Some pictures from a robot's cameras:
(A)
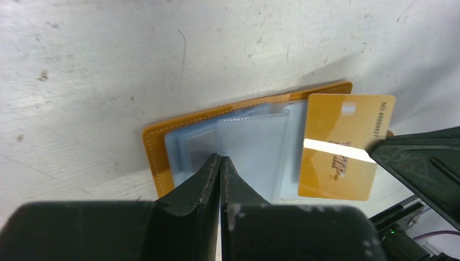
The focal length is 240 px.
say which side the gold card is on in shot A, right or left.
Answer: right
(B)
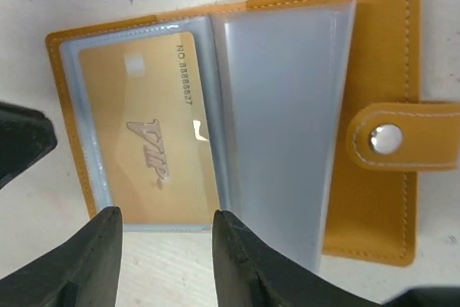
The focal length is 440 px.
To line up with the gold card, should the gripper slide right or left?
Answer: left
